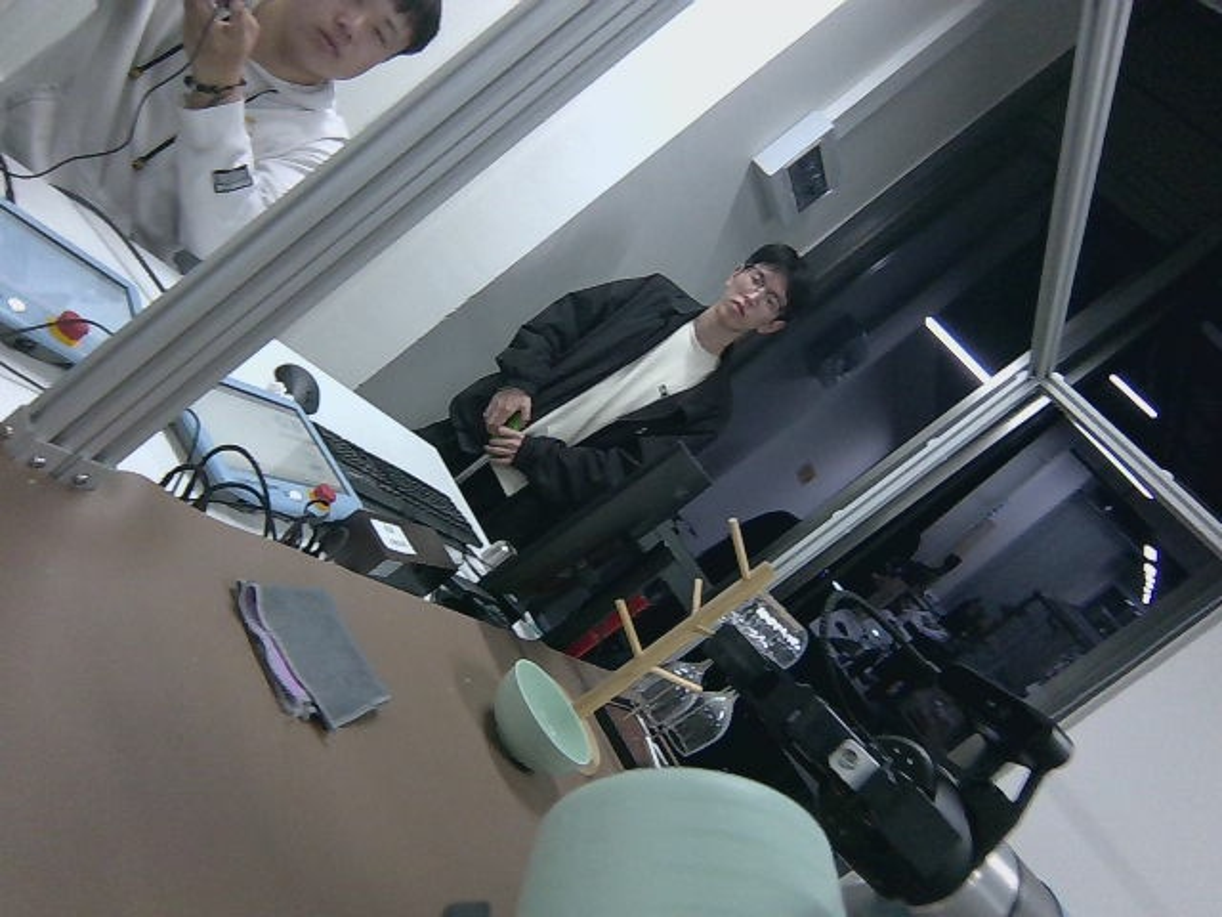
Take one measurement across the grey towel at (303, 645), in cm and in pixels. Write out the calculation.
True size ≈ 12.4 cm
Opposite edges: (267, 586), (348, 720)
Size in pixels = √((348 − 267)² + (720 − 586)²) = 157 px
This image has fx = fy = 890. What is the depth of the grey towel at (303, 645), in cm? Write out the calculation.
Depth = focal length × true size / size in pixels = 890 × 12.4 / 157 = 70.3 cm
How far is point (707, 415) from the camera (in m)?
2.119
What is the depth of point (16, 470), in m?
0.555
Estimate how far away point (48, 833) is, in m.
0.414
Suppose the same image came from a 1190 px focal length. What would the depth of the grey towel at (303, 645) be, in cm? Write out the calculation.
Depth = focal length × true size / size in pixels = 1190 × 12.4 / 157 = 94.0 cm
